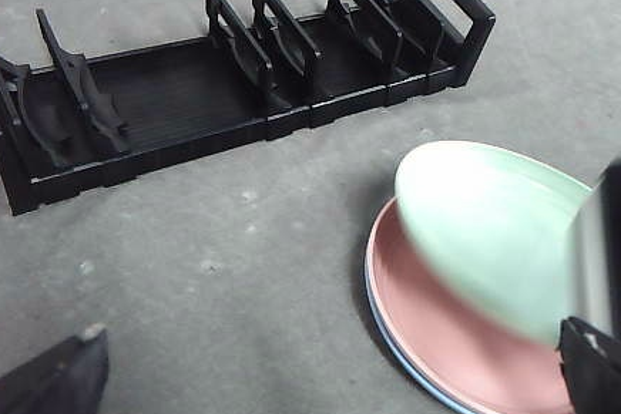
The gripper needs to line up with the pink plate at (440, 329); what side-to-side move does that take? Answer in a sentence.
For the fingers to line up with the pink plate at (440, 329), the hand should shift 0.070 metres to the right.
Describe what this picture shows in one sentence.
A pale green plate is tilted at the gripper above a pink plate and a blue one stacked on a grey surface, with an empty black rack nearby.
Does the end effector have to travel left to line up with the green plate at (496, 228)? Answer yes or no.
no
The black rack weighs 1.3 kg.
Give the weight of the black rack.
1.3 kg
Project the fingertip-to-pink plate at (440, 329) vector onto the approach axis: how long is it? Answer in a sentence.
In the pointing direction, the distance still to close between the jaws and the pink plate at (440, 329) is 0.272 metres.
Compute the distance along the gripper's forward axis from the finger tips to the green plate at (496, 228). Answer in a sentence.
Measured along the approach axis, the fingertips are short of the green plate at (496, 228) by 0.302 metres.
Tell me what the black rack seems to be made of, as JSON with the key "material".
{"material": "plastic"}
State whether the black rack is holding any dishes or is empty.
The black rack is empty.
